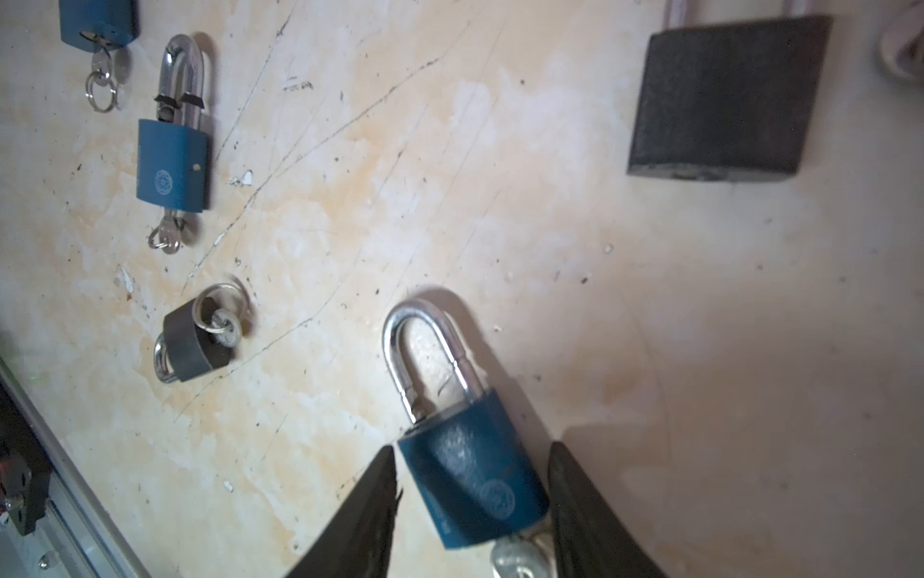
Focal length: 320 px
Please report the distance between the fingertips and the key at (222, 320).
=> around 12.4 cm
